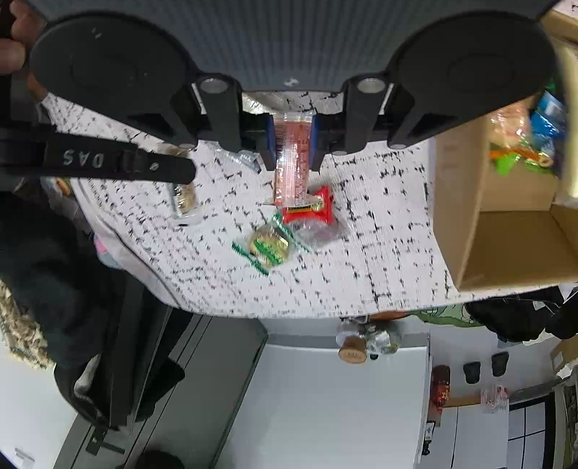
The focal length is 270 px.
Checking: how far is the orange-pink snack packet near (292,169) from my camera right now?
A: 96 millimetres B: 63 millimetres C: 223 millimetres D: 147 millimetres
D
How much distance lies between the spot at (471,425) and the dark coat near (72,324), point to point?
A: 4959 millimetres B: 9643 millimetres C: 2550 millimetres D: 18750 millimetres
C
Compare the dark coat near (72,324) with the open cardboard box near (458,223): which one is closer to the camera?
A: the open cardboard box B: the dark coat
A
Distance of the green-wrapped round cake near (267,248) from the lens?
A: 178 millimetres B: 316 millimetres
B
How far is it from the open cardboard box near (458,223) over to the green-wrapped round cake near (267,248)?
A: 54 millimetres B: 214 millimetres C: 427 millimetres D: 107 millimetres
B
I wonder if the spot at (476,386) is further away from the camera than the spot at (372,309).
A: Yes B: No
A
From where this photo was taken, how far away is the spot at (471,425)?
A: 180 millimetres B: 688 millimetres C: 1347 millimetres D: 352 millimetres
C
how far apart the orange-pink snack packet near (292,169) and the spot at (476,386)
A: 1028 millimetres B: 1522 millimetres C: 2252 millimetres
C
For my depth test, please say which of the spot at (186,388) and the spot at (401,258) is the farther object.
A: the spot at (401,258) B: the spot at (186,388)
B
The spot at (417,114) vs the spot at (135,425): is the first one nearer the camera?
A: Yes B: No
A
